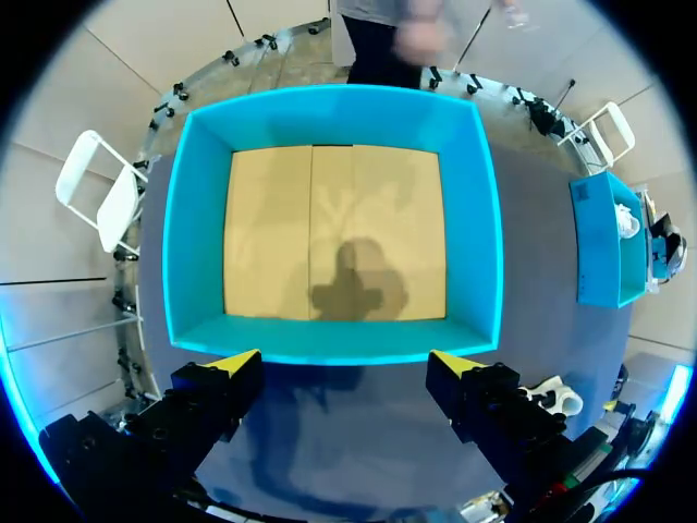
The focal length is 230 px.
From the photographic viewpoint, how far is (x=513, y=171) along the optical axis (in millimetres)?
347

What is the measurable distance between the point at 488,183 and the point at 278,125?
0.284m

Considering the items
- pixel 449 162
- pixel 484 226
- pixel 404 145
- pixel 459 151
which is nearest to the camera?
pixel 484 226

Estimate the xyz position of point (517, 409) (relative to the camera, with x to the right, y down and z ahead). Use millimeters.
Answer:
(49, 41, 43)

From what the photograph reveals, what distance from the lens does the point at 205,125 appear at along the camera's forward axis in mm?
236

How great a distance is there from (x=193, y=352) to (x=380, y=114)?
19.53 inches

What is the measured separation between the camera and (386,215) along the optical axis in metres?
0.340

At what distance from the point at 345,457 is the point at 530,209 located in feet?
2.036

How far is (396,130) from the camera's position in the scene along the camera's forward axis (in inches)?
11.25

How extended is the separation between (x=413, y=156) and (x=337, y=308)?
0.900 feet

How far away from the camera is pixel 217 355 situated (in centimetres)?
34.1

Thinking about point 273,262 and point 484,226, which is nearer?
point 484,226

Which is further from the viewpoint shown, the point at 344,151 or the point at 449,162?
the point at 344,151

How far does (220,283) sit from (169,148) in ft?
5.125

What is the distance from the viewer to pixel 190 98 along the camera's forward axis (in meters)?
1.115

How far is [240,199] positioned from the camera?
337mm

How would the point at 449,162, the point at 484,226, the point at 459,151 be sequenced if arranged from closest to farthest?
the point at 484,226 → the point at 459,151 → the point at 449,162

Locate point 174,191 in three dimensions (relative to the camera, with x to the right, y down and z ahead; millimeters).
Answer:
(-203, -89, 206)

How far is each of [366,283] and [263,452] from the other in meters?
0.417

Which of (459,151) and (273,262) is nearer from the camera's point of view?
(459,151)

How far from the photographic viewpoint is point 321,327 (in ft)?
1.007

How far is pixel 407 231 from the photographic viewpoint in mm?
341

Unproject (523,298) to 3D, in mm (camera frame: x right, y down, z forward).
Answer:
(341, 60, 347)
